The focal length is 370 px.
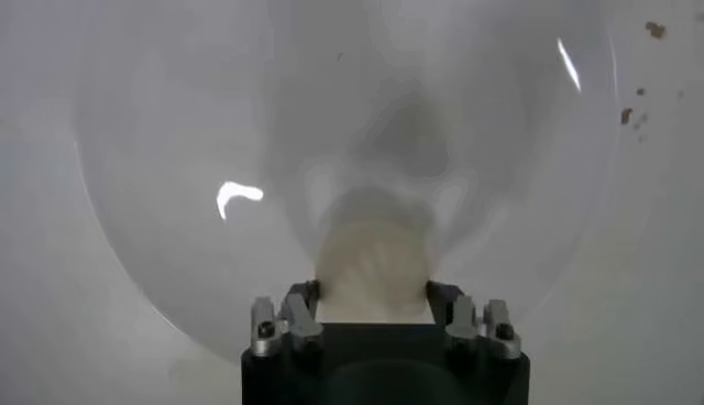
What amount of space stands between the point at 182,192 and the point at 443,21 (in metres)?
0.188

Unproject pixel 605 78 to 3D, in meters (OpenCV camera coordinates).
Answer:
(0.152, -0.078, 0.221)

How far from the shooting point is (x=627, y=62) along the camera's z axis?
0.237 metres

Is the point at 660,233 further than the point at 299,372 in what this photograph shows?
Yes

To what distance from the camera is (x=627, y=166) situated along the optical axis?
0.824ft

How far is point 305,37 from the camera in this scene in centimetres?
21.3

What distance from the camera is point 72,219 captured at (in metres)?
0.229

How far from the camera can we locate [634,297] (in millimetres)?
273

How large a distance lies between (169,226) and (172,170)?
3.4 cm

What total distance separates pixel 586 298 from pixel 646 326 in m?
0.058

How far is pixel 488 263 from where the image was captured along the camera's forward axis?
254mm

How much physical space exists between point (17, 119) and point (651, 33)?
15.63 inches

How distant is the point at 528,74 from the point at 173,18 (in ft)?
0.686

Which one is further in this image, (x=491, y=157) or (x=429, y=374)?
(x=491, y=157)

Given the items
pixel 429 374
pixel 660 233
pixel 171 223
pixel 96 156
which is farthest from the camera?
pixel 660 233

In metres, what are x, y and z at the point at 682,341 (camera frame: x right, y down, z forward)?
(0.257, 0.106, 0.285)

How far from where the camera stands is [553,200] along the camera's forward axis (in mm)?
243

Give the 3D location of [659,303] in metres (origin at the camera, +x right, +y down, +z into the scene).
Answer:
(0.231, 0.073, 0.276)

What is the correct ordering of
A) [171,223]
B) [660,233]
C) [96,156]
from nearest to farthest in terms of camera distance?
[96,156], [171,223], [660,233]

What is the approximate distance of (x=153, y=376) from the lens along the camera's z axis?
0.256 meters

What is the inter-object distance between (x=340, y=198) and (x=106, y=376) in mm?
207

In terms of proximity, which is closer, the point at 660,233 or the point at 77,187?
the point at 77,187

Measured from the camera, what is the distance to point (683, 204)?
260mm
